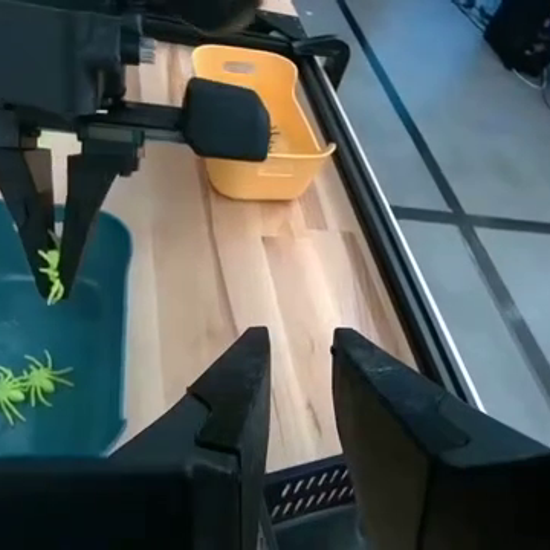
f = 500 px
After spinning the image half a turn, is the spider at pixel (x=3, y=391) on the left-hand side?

no

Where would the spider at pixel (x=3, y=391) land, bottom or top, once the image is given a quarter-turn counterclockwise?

bottom

